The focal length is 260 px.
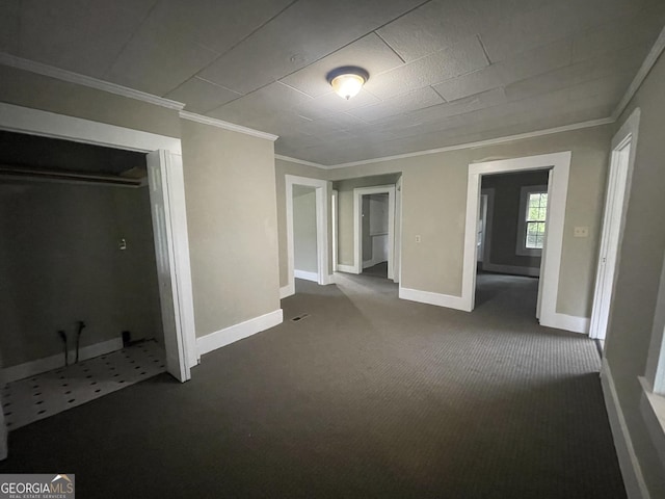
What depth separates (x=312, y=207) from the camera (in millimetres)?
5699

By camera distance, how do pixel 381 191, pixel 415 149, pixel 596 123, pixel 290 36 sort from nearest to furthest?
pixel 290 36
pixel 596 123
pixel 415 149
pixel 381 191

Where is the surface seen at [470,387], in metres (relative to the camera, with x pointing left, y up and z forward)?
(-1.15, -1.15, 2.17)

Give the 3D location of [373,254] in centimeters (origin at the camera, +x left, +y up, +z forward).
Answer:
(-115, -13, 732)

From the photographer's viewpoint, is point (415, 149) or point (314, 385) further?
point (415, 149)

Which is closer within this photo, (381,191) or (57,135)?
(57,135)

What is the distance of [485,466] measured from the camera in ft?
4.86

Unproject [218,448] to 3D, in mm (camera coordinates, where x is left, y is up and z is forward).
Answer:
(712, -1245, 1627)

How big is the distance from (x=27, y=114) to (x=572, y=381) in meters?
4.46

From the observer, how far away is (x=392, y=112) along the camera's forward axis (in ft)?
8.32

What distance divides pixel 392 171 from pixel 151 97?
340 cm

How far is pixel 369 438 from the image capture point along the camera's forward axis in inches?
66.2

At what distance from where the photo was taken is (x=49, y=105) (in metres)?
1.71

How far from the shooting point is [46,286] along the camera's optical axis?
8.11ft

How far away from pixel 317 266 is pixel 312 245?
48 centimetres

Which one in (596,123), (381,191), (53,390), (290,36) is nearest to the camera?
(290,36)

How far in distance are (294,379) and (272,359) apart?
449 millimetres

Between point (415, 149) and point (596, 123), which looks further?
point (415, 149)

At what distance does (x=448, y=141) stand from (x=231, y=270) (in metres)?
3.29

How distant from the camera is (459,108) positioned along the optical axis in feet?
7.98

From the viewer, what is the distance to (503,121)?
2773 mm

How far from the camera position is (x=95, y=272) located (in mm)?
2748

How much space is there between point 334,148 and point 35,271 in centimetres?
356
